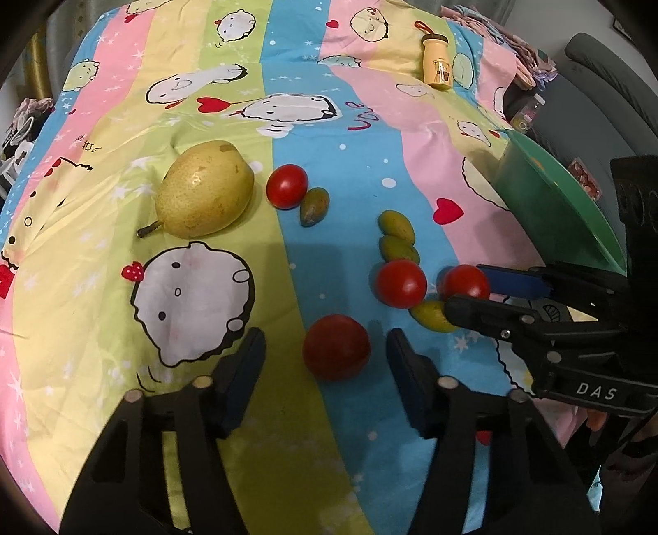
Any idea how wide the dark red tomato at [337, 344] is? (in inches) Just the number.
1.2
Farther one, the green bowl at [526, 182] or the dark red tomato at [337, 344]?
green bowl
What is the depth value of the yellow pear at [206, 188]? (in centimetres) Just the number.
12.0
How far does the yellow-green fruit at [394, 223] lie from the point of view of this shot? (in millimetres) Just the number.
169
